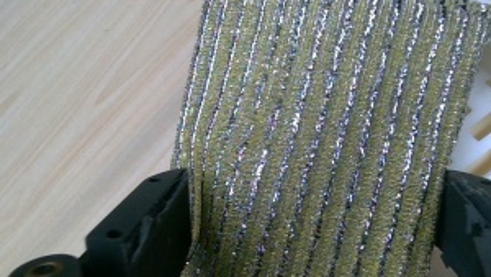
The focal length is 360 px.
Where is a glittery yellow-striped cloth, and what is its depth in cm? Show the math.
Position in the image: (337, 59)
Edges: (175, 155), (437, 206)
Apparent size = √((437 - 175)² + (206 - 155)²) = 267 px
True size ≈ 7.0 cm
Depth = focal length × true size / apparent size = 360 × 7.0 / 267 = 9.4 cm
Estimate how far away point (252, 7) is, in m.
0.096
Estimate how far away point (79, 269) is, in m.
0.064
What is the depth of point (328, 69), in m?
0.090
